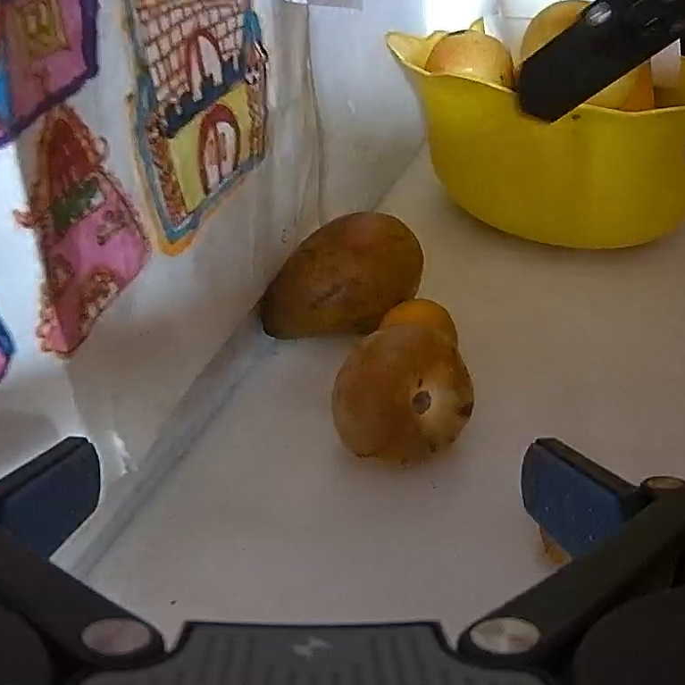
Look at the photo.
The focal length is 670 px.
### Any idea how wide the round fruit @ [401, 393] is? Roughly is fine.
2 in.

### Of the yellow bowl @ [568, 173] and the round fruit @ [401, 393], which one is farther from the camera?
The yellow bowl.

### How long would a straight line from the tabletop @ [572, 342] to the yellow bowl @ [568, 173] be? Roughly is fine.
3 in.

